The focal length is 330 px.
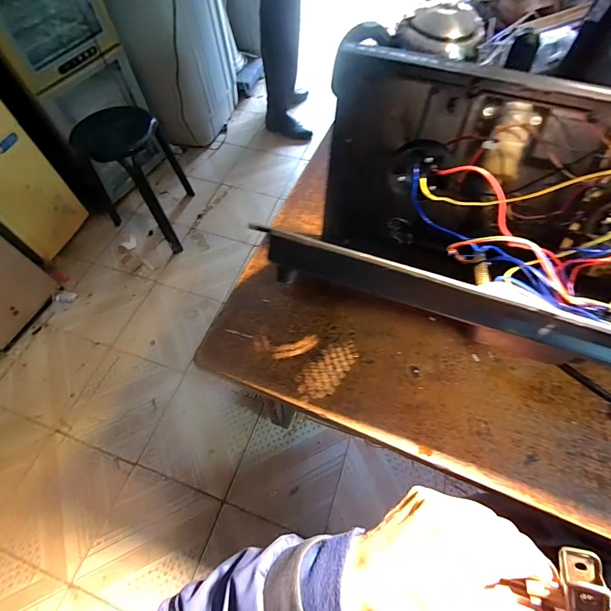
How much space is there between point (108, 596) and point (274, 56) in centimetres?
210.4

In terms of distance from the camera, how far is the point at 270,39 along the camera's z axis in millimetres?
1554

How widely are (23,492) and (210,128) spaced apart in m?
1.63

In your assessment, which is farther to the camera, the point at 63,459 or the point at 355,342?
the point at 63,459

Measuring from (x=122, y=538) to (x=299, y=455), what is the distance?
52.5cm

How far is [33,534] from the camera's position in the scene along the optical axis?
853mm

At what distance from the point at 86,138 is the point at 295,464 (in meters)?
1.21

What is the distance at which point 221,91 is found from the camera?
5.533ft

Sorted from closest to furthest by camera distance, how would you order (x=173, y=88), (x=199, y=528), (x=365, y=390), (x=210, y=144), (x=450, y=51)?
(x=365, y=390), (x=450, y=51), (x=199, y=528), (x=173, y=88), (x=210, y=144)

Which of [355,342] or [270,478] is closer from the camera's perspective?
[355,342]

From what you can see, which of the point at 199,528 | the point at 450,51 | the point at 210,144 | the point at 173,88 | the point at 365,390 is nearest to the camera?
the point at 365,390

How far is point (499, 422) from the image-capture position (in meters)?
0.31

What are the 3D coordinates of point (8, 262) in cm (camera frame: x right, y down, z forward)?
(-93.1, -13.6, 104.4)

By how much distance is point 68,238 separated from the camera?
4.391 ft

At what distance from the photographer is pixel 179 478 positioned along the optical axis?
97.4 cm

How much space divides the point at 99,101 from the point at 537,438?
1651 mm

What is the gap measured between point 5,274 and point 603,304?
140.9 centimetres

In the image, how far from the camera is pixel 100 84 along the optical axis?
124.5 cm

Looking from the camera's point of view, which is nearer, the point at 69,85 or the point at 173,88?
the point at 69,85

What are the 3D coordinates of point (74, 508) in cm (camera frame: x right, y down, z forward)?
(-61.3, 53.8, 88.2)

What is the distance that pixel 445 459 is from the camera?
29.4 cm

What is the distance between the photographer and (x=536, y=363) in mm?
337

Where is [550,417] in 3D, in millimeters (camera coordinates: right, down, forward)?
(232, 106, 315)
